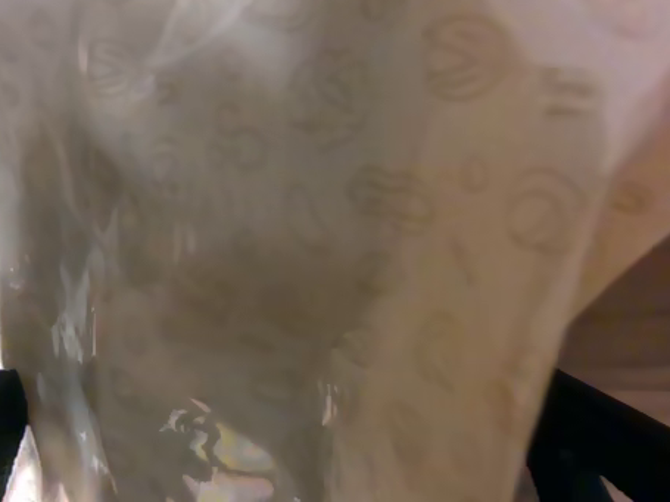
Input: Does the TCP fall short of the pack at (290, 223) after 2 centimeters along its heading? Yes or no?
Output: No.
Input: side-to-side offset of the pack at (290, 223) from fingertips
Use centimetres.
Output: 0.4 right
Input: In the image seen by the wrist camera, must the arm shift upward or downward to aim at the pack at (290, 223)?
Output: up
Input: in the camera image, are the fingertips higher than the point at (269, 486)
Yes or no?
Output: Yes.
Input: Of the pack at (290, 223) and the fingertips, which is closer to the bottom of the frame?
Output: The fingertips.
